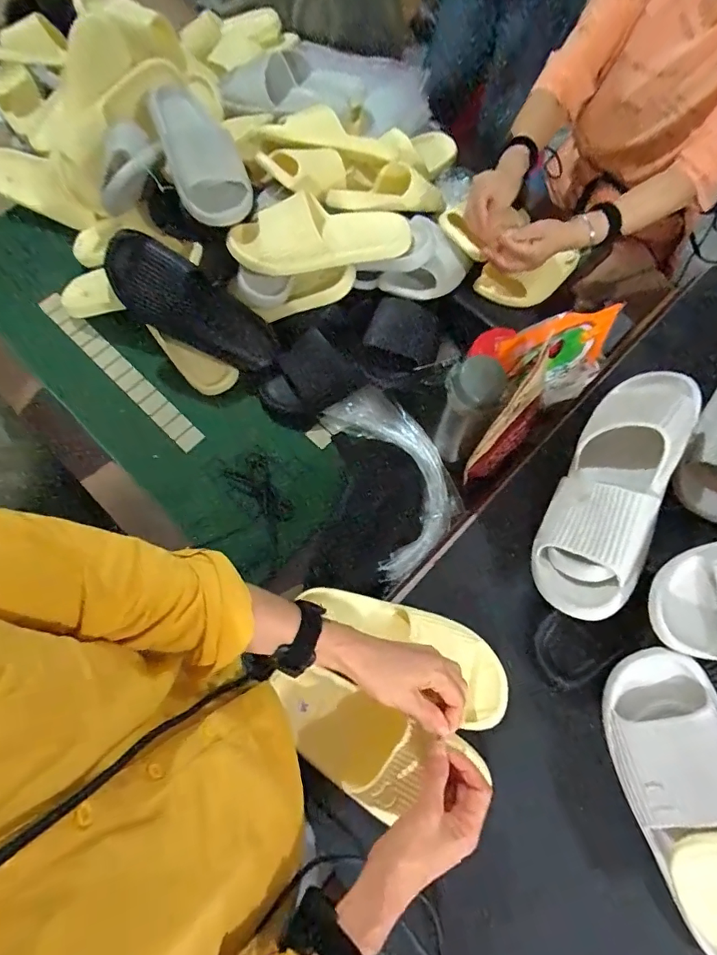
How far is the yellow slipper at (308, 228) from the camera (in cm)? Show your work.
Edge pixels: (227, 246), (405, 217)
Actual size parallel to the image plane ≈ 26.8 cm
Size in pixels = √((405 − 227)² + (246 − 217)²) = 180 px
Focal length ≈ 490 px
Depth = focal length × actual size ÷ size in pixels = 490 × 26.8 ÷ 180 = 73.0 cm
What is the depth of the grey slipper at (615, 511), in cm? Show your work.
Edge pixels: (659, 372), (567, 616)
Actual size parallel to the image plane ≈ 30.1 cm
Size in pixels = √((659 − 567)² + (616 − 372)²) = 261 px
Depth = focal length × actual size ÷ size in pixels = 490 × 30.1 ÷ 261 = 56.5 cm
